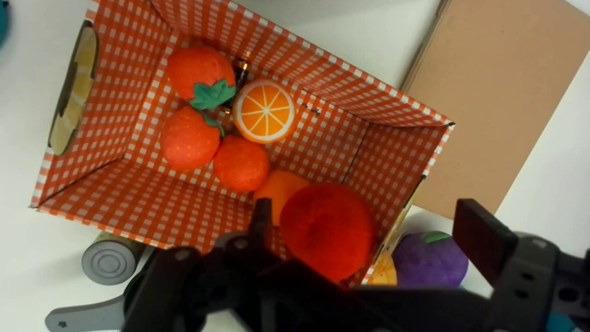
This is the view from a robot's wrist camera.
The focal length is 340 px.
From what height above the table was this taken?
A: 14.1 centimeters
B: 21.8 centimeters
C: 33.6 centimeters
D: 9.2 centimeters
C

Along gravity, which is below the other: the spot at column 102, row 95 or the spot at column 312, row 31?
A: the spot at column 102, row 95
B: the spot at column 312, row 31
B

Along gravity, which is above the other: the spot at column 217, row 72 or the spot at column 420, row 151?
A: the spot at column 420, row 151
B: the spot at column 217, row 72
A

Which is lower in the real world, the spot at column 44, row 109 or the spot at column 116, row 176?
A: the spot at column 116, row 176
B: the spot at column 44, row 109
B

